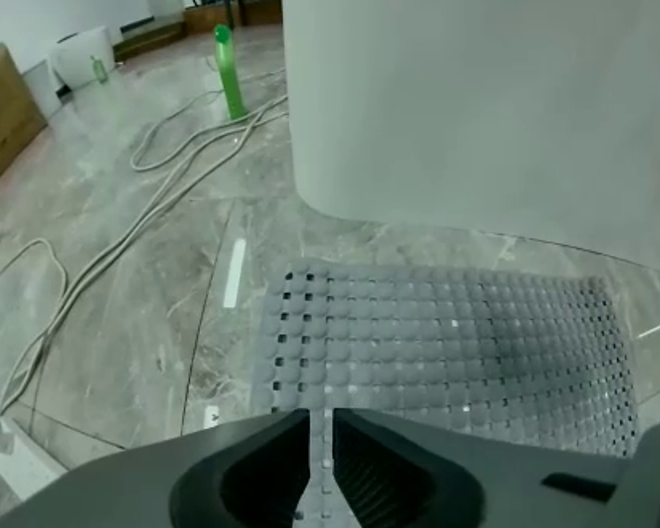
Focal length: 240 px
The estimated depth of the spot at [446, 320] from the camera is 29.6 cm.
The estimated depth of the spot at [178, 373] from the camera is 24.1 cm.
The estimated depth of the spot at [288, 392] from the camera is 23.4 cm.
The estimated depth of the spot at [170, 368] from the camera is 24.3 cm.
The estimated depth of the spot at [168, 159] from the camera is 46.9 cm.
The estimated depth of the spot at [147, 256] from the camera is 32.9 cm.
